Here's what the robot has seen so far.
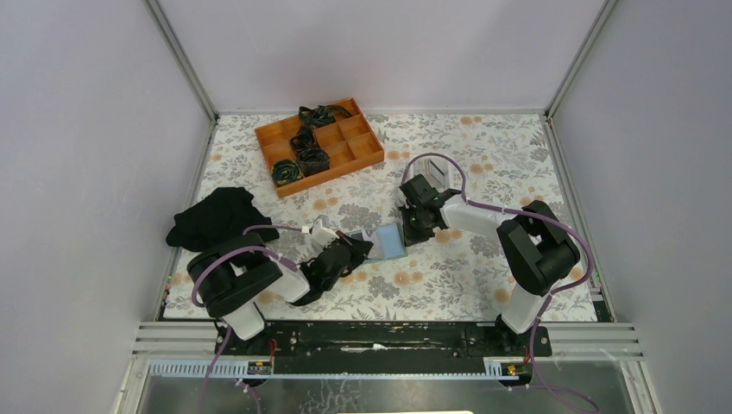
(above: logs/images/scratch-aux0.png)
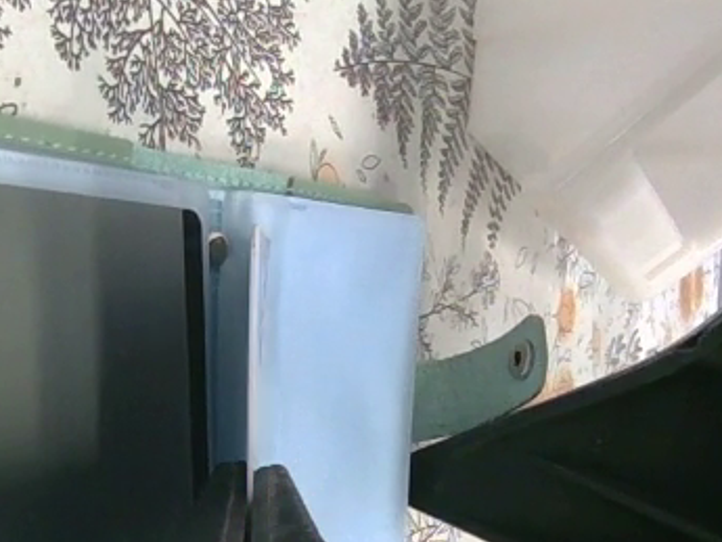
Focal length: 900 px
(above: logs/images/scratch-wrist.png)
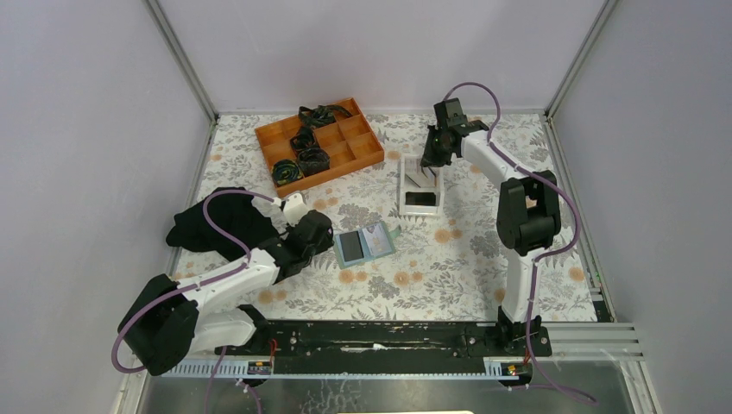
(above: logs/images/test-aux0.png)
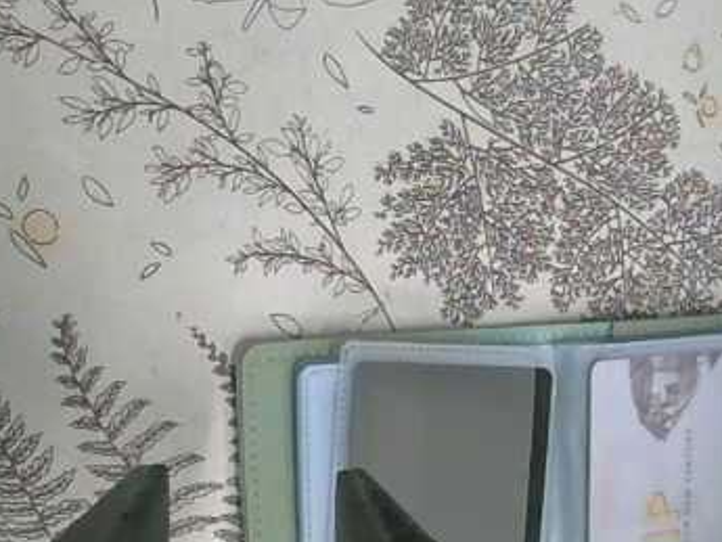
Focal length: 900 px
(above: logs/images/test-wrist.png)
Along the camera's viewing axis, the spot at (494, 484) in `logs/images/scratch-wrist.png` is 22 cm out.
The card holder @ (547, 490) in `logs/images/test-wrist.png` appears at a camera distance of 22 cm.
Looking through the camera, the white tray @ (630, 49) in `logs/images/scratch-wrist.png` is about 25 cm away.
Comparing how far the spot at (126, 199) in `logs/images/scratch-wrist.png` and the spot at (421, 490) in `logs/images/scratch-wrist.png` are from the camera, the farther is the spot at (421, 490) in `logs/images/scratch-wrist.png`.
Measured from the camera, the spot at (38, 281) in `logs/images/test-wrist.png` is 18 cm away.
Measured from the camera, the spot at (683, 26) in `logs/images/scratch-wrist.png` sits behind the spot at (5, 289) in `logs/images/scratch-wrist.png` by 12 cm.
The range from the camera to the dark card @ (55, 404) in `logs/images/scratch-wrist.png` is 13 cm.
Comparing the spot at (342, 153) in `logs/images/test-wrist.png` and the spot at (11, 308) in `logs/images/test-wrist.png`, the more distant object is the spot at (342, 153) in `logs/images/test-wrist.png`.
